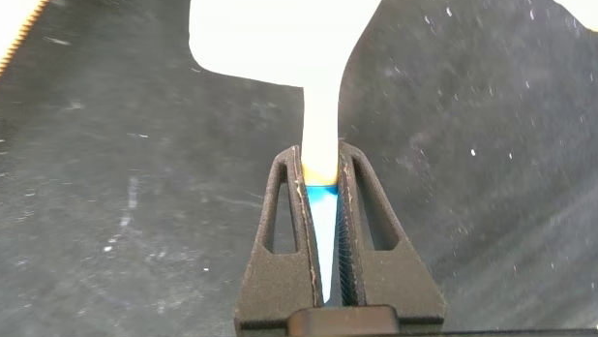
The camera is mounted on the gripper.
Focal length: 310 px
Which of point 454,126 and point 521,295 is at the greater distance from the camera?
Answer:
point 521,295
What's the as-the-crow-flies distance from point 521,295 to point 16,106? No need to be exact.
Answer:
0.36 m
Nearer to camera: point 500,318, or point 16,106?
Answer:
point 16,106
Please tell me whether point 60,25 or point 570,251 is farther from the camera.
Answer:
point 570,251
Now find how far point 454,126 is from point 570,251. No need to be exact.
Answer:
0.15 m
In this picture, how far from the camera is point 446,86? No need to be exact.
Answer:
0.18 m
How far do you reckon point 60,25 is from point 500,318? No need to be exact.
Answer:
0.35 m
